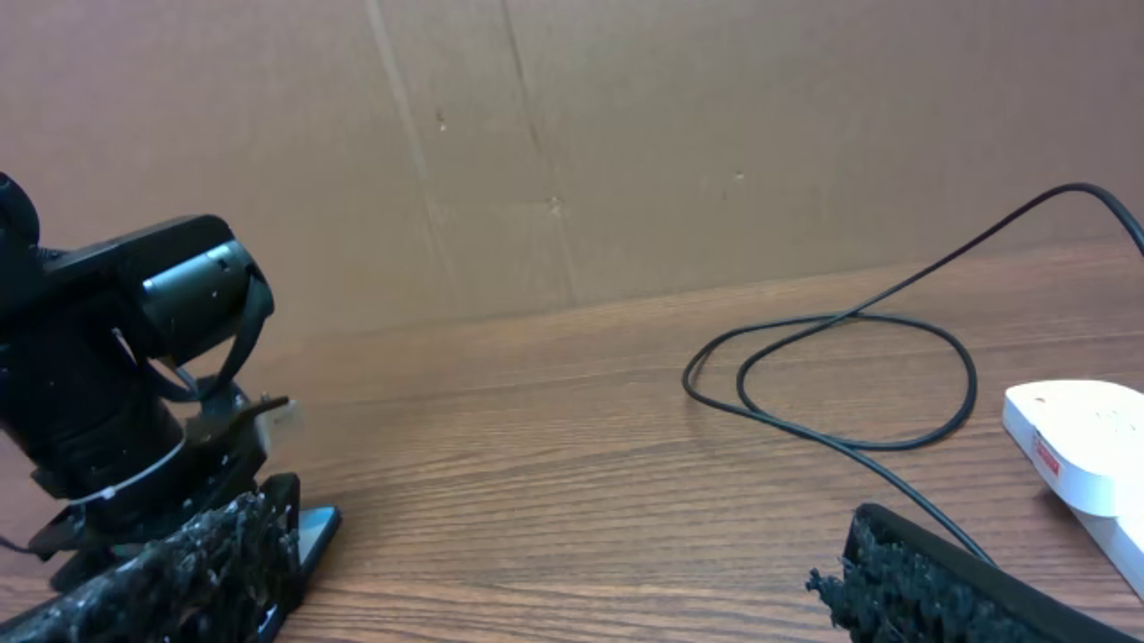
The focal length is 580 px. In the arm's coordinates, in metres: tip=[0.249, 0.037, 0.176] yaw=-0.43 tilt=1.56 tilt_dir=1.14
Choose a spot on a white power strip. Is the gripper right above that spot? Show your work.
White power strip: at (1075, 418)
Going straight down, the gripper lands: below the image
Error right in the image ~ 0.227 m
Error up in the image ~ 0.170 m
Image right, in the arm's axes = (cos(yaw), sin(yaw)) = (cos(-0.43), sin(-0.43)) = (0.909, -0.417)
Image up, in the arm's axes = (-sin(yaw), cos(yaw)) = (0.417, 0.909)
Move = error right * image right + error up * image up = 0.227 * (0.909, -0.417) + 0.170 * (0.417, 0.909) = (0.277, 0.060) m
Goal = tip + move = (0.249, 0.037) + (0.277, 0.060) = (0.526, 0.097) m
Length of the move = sqrt(0.277**2 + 0.060**2) = 0.283 m
Lined up (within 0.02 m)? 0.283 >= 0.02, so no
